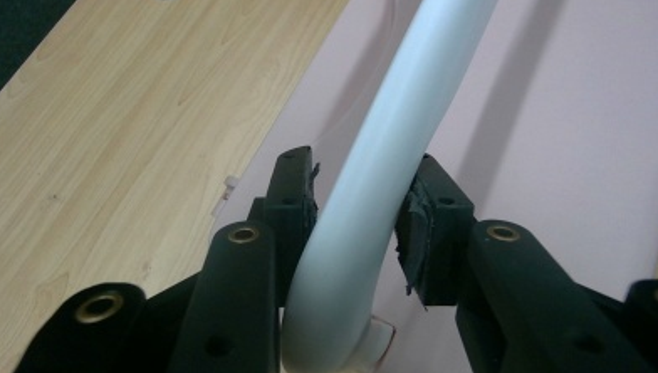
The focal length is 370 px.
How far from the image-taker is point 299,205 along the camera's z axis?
0.286ft

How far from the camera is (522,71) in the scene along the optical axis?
0.628 feet

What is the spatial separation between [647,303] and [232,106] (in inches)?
12.78

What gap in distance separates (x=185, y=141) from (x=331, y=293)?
286 millimetres

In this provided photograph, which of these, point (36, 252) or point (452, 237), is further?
point (36, 252)

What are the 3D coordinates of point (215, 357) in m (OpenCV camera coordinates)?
(-0.016, 0.024, 0.051)

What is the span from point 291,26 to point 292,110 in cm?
21.0

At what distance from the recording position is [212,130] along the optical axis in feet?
1.091

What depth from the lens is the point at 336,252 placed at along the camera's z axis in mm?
86

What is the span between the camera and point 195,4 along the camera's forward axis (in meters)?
0.381

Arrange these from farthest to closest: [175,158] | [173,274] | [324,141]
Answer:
[175,158]
[173,274]
[324,141]

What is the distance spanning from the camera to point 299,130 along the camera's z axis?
0.616 ft

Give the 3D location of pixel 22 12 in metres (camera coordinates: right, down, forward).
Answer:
(-1.107, -0.628, 1.309)

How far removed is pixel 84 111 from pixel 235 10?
0.588ft

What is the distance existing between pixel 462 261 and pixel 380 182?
0.088 ft

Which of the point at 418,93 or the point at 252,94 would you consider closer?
the point at 418,93

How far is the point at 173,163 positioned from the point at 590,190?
305mm

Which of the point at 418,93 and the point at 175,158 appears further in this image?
the point at 175,158

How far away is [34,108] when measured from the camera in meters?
0.358

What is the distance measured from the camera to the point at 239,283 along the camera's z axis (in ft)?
0.211

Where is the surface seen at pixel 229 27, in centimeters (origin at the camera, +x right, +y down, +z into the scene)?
(-10.1, -16.1, 36.8)

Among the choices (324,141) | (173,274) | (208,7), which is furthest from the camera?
(208,7)

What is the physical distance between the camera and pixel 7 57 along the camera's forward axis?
125.1cm
